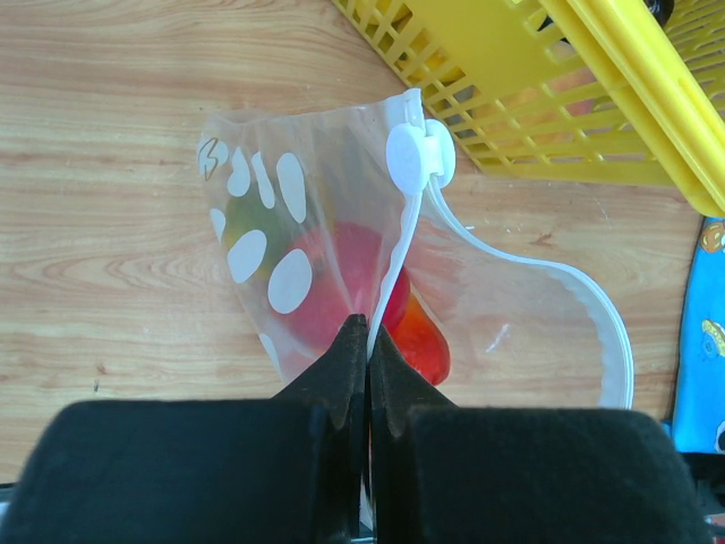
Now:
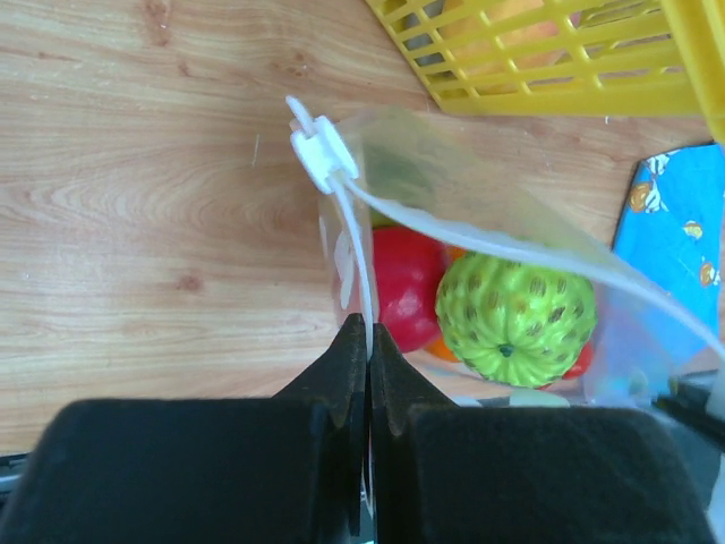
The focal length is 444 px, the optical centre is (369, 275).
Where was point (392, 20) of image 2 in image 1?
[431, 103]
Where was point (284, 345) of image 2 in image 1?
hidden
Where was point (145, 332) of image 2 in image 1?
[231, 377]
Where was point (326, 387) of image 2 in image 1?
on the gripper
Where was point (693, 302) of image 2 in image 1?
out of view
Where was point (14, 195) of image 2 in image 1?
[137, 271]
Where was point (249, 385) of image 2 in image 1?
hidden
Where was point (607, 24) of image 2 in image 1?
[593, 115]
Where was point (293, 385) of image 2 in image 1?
on the gripper
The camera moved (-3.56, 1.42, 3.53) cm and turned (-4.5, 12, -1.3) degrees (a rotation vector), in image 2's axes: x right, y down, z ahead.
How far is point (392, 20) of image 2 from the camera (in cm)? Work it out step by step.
In image 1: (431, 103)
Lens distortion: small
With the camera's turn undone = (431, 103) rotated by (4.5, -12, 1.3) degrees = (342, 64)
Shift in x = 342 - 392 = -50 px
Pixels from centre = 342 - 369 = -27 px
Depth = (focal length * move right - pixels from centre * move ahead) / shift = (444 * (-3.56) - (-27) * 3.53) / (-50) = (-1580.64 - (-95.31)) / (-50) = -1485.33 / (-50) = 29.7 cm
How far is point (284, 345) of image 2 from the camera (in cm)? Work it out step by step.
In image 1: hidden, so can't triangulate
Depth ≈ 34.7 cm
